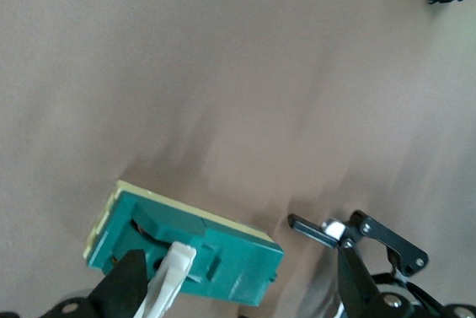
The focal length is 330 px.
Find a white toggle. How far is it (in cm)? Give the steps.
Pixel: (165, 285)
Opposite edges: (151, 280), (176, 294)
Size in pixels = sqrt((176 - 151)^2 + (294 - 280)^2) = 29 px
True size ≈ 1.4 cm
Distance = focal length * true size / size in pixels = 330 * 1.4 / 29 = 15.9 cm
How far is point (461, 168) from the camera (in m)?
0.37
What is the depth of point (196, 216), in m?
0.21
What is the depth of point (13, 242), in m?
0.18
